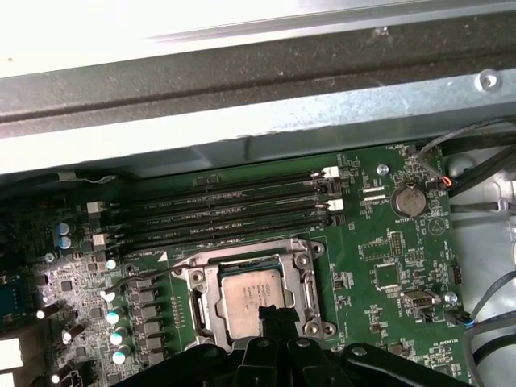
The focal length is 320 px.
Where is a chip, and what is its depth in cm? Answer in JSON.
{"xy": [67, 286], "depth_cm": 20.9}
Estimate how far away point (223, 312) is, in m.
0.207
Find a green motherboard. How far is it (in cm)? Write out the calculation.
Location: (359, 217)
Opposite edges: (27, 304), (455, 260)
Size in pixels = √((455 − 27)² + (304 − 260)²) = 430 px
Actual size ≈ 29.1 cm
Depth = focal length × actual size / size in pixels = 320 × 29.1 / 430 = 21.7 cm
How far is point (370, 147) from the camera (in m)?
0.216
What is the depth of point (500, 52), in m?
0.066
